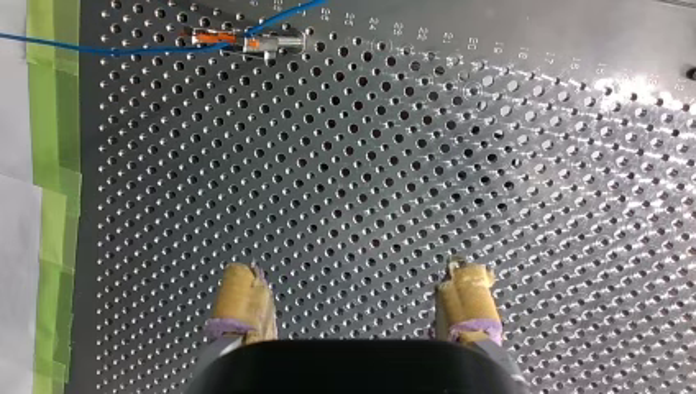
| pixel (181,122) depth estimate | 448 millimetres |
| pixel (342,153) ↔ pixel (45,82) distance | 283 millimetres |
| est. distance pixel (380,265) to pixel (73,219) | 311 millimetres |
| range to pixel (380,265) | 464 millimetres |
| pixel (45,82) camera range | 457 millimetres |
| point-to-point distance pixel (655,348)–pixel (87,197) | 553 millimetres |
| camera range to pixel (73,219) | 499 millimetres |
